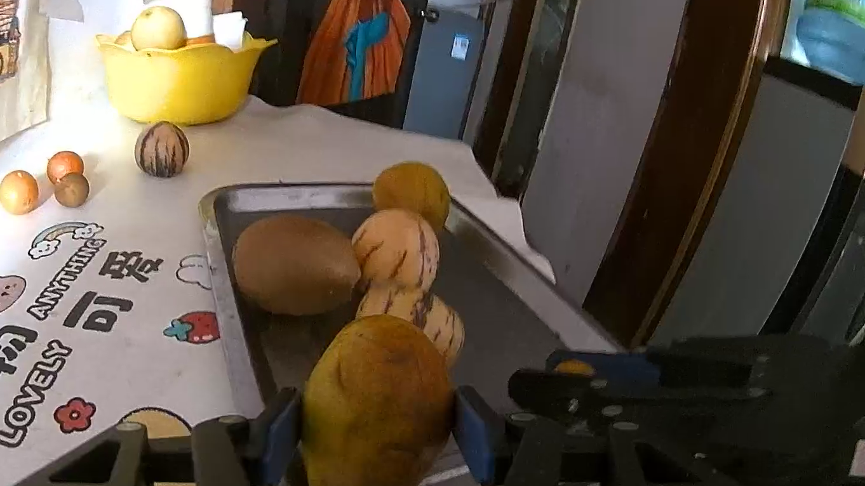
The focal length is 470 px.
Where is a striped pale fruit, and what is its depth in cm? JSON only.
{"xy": [427, 312], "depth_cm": 19.0}
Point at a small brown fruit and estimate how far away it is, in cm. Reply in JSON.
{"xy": [162, 146], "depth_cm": 34.2}
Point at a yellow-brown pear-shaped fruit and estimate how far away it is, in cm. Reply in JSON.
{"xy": [377, 400], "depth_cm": 13.1}
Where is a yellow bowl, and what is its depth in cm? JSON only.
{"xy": [197, 82], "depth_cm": 42.6}
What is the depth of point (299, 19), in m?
0.794
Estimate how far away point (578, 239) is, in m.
1.331
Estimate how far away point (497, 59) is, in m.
2.205
